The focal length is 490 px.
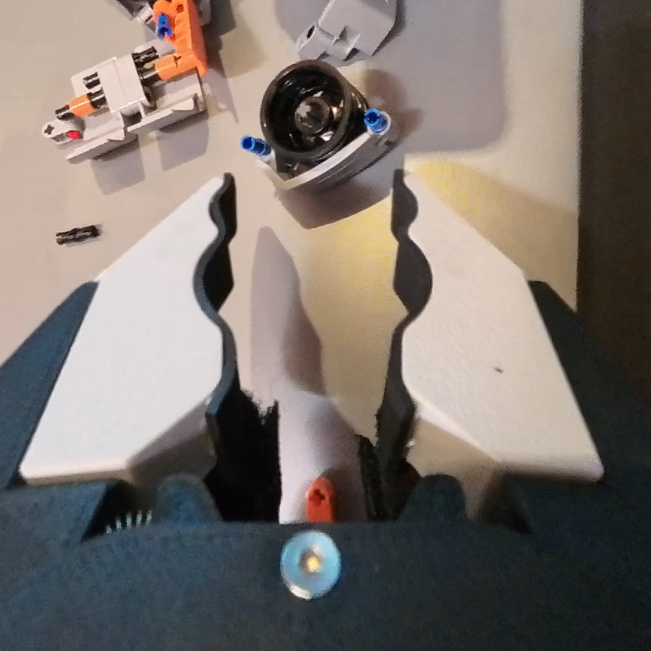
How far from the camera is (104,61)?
193mm

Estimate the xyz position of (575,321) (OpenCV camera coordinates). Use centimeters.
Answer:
(4.3, -0.2, 8.6)

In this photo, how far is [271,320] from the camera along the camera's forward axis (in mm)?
171

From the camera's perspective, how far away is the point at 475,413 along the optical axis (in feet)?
0.238

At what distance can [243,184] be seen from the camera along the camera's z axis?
175 mm

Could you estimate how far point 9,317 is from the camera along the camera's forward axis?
0.641 ft

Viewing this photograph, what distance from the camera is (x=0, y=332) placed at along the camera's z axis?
0.196 metres

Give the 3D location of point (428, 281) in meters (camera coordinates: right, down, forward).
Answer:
(0.020, -0.010, 0.093)

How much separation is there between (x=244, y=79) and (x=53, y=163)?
91 millimetres

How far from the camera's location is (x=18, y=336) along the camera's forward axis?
0.635 feet

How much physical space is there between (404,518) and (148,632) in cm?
2.9

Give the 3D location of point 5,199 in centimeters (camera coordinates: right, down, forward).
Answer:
(-13.9, -5.7, 20.0)

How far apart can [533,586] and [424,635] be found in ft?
0.039

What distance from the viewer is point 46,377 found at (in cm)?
7.6

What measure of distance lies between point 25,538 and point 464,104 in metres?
0.162

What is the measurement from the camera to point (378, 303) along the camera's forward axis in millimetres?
162
